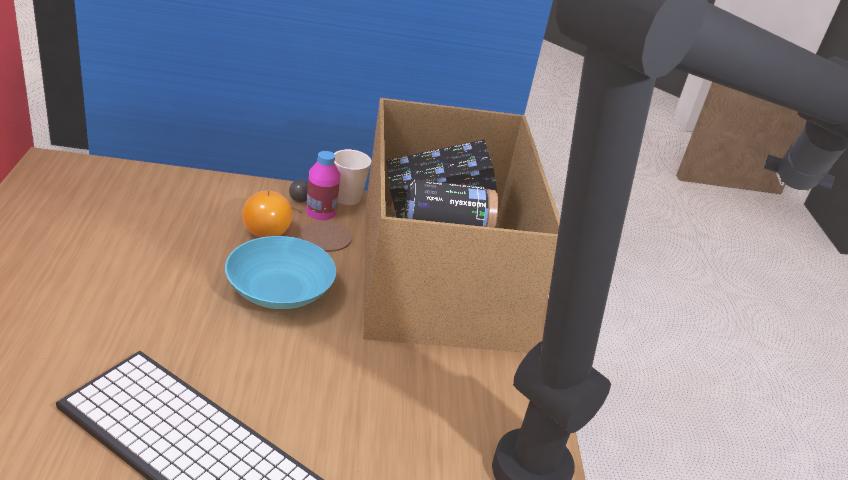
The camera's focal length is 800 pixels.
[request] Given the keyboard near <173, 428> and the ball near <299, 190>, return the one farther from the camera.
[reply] ball
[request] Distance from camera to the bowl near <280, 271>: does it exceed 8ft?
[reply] no
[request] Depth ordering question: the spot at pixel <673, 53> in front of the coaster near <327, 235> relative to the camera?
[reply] yes
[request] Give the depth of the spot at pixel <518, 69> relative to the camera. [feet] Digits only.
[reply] 5.8
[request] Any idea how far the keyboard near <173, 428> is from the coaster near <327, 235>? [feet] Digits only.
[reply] 1.6
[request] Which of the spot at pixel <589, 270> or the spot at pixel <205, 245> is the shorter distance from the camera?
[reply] spot at pixel <589, 270>
